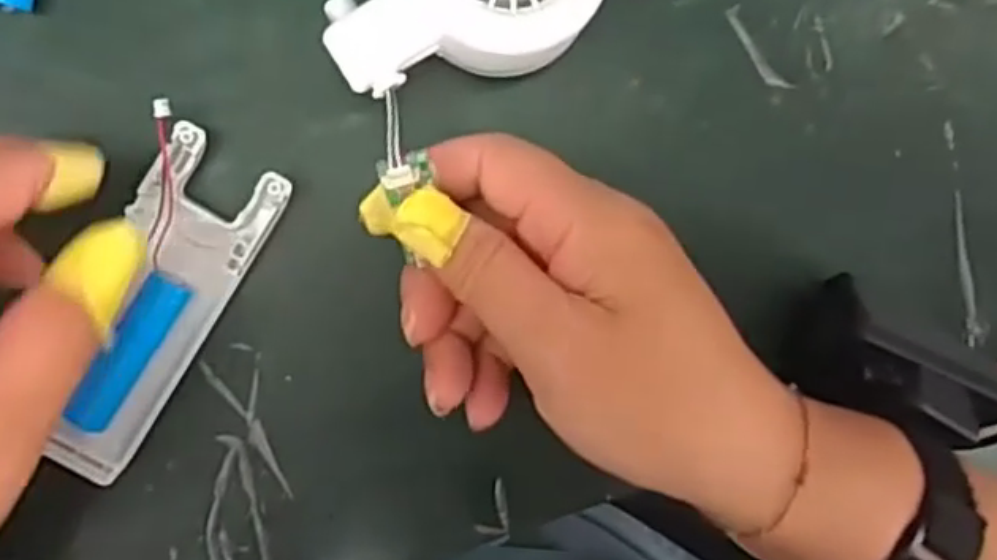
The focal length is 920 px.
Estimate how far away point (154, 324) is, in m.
0.27
